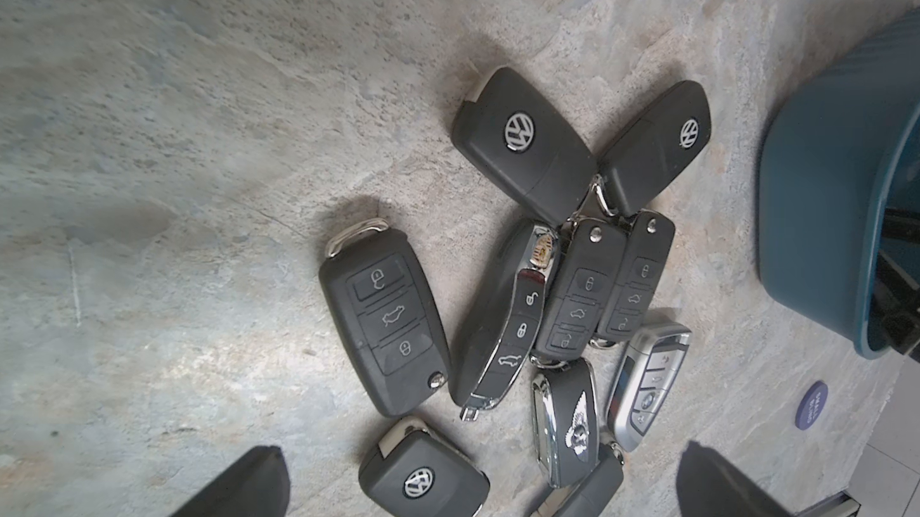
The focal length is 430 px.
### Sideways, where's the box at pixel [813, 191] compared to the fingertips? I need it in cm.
Right: 17.4 centimeters.

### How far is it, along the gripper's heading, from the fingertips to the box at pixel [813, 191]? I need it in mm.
144 millimeters.

